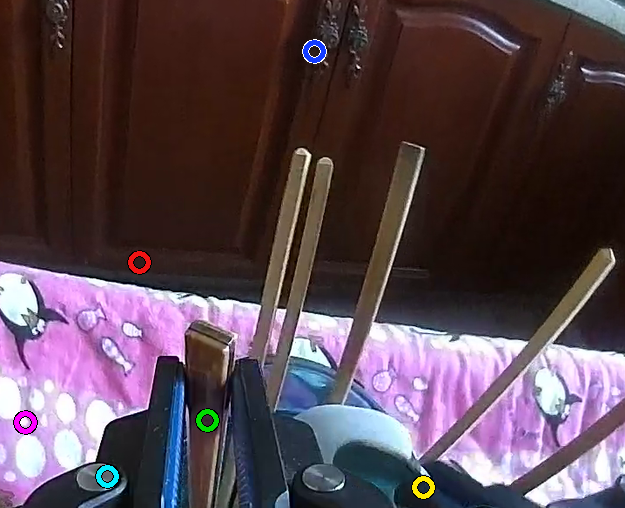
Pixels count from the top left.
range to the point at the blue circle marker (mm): 778
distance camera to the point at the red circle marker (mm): 1004
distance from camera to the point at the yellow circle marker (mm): 152
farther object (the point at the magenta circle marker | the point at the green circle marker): point at the magenta circle marker
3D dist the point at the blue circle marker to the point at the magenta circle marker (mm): 672
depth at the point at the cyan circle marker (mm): 75
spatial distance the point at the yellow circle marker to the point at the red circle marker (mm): 931
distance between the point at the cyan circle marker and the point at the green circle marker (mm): 44
